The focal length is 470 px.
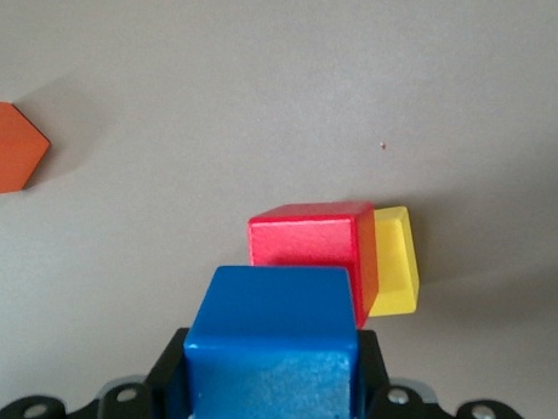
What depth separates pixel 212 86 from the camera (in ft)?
1.018

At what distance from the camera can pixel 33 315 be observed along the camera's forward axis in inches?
15.34

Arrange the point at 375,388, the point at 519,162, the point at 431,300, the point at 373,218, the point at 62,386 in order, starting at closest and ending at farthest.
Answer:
1. the point at 375,388
2. the point at 373,218
3. the point at 519,162
4. the point at 431,300
5. the point at 62,386

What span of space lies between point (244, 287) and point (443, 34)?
190 mm

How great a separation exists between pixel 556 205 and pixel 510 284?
5.2cm

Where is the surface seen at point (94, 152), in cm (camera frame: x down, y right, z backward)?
(-4.2, -13.4, -34.8)

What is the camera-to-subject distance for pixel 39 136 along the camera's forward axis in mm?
356

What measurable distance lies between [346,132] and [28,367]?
0.321 meters

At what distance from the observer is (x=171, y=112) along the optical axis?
1.061 ft

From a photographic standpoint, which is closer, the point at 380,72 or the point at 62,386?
the point at 380,72

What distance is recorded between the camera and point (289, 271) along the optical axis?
7.03 inches

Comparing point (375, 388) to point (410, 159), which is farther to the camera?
point (410, 159)

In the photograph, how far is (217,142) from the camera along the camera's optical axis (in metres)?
0.315

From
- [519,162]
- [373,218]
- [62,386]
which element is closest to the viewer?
[373,218]

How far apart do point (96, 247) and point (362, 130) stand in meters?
0.215

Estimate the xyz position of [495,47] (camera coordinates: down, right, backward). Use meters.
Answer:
(-0.091, 0.122, -0.251)

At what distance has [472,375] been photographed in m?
0.282

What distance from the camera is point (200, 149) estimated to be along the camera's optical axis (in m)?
0.320

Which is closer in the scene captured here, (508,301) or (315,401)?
(315,401)

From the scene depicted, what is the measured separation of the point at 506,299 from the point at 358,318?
124 millimetres

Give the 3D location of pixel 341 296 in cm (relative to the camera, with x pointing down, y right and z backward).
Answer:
(2.9, 2.1, -16.0)

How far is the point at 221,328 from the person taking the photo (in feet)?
0.473
